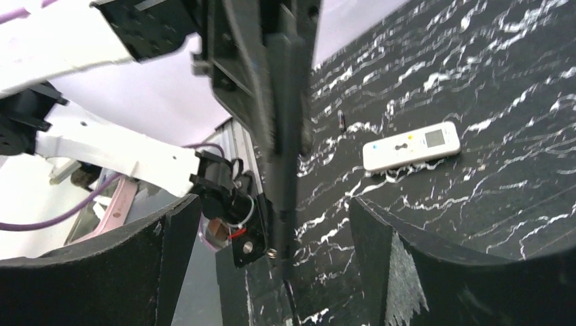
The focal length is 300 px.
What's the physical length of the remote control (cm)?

12.9 cm

